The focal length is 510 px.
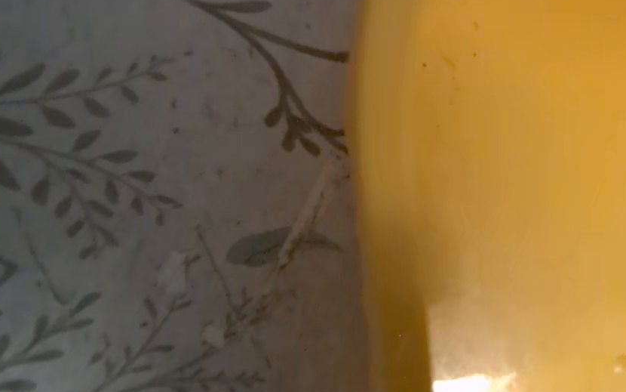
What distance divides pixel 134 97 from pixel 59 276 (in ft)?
0.115

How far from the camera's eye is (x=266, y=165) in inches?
4.51

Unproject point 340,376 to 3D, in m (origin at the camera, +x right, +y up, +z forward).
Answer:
(0.008, -0.039, 0.124)

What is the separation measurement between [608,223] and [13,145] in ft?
0.427

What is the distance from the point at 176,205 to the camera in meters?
0.114

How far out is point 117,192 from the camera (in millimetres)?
112

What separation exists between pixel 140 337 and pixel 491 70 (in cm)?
9.2

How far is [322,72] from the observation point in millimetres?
113

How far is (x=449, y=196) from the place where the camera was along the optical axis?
0.115 metres

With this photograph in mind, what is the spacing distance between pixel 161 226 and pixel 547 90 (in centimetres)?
9.0

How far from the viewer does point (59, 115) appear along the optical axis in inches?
4.27

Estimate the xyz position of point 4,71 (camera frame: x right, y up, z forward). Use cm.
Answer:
(-5.3, 2.2, 10.6)

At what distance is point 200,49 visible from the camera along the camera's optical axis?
0.358 ft

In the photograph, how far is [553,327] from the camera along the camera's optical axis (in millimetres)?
123

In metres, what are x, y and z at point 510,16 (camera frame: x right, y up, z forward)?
(0.046, 0.039, 0.109)

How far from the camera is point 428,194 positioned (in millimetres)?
115

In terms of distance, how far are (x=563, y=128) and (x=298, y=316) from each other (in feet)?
0.246
